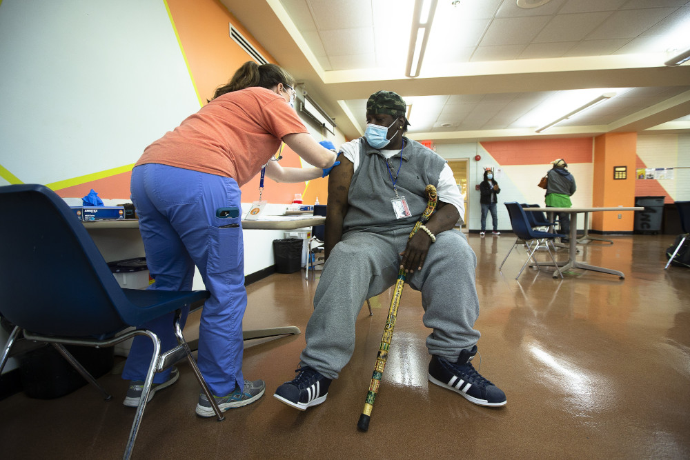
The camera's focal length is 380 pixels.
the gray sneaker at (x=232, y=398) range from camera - 1.2 m.
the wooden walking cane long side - 0.8 m.
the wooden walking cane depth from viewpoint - 1.3 m.
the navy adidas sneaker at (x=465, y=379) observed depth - 1.3 m.
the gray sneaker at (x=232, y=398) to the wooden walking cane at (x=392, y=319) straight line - 0.6 m.
